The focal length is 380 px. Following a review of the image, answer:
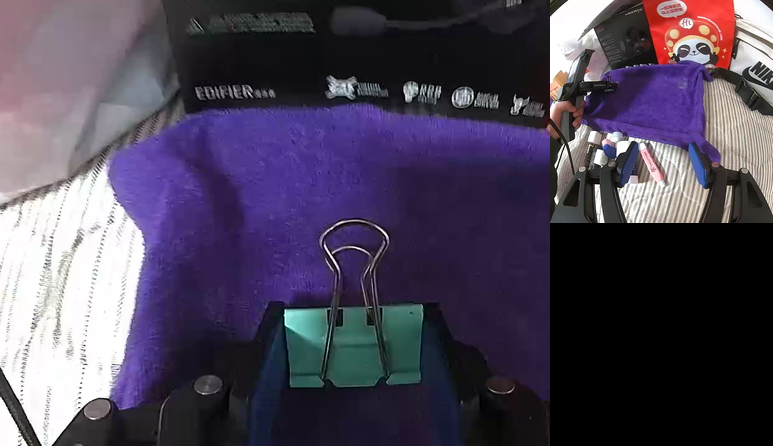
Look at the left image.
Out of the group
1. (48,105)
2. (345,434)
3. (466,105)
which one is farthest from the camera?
(466,105)

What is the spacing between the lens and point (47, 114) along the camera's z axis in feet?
0.45

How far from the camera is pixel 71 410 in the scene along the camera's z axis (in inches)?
4.85

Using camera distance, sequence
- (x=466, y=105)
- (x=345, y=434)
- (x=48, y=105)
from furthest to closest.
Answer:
(x=466, y=105) → (x=48, y=105) → (x=345, y=434)

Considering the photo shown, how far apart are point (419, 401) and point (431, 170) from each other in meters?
0.09

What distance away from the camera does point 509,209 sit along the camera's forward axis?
0.14 meters

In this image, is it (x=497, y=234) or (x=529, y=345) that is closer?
(x=529, y=345)

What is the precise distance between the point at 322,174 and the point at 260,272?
43 mm

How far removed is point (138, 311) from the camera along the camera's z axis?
0.11 m

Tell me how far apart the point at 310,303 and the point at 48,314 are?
11.6 centimetres

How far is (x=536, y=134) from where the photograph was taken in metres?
0.13

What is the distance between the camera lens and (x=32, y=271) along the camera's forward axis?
15.5 centimetres

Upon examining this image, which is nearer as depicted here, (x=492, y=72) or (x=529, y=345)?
(x=529, y=345)

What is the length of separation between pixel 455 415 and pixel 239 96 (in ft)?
0.53

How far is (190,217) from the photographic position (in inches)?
4.82

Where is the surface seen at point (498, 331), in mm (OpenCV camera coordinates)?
(82, 43, 121)

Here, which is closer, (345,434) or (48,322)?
(345,434)

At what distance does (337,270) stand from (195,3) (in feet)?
0.40

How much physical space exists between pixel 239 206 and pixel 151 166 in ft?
0.12

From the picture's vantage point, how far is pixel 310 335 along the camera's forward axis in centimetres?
10.9

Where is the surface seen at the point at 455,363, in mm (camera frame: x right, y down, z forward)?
(42, 34, 79)

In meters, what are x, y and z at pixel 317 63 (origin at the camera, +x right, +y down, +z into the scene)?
(0.017, -0.071, 0.159)

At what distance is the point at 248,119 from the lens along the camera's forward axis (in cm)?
13.7
